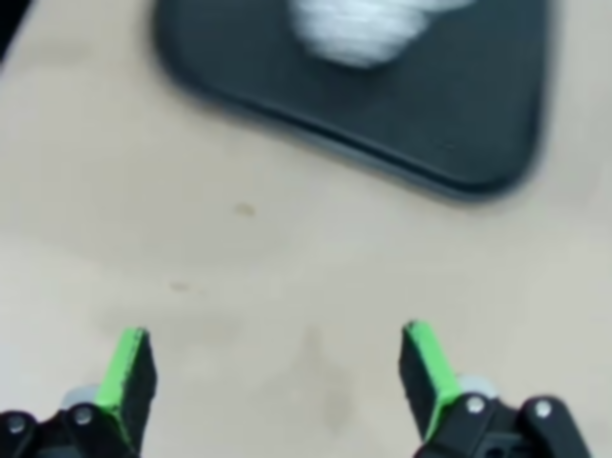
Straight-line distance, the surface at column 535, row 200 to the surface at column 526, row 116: 5.8 cm.
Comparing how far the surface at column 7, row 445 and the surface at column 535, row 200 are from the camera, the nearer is the surface at column 7, row 445.
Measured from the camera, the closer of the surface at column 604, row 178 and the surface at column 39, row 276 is the surface at column 39, row 276.
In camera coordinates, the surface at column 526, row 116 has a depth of 28.2 cm.
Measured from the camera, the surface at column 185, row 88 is 26.0 cm away.
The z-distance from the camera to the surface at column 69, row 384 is 24.6 cm.
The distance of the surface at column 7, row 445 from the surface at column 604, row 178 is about 37.3 cm.
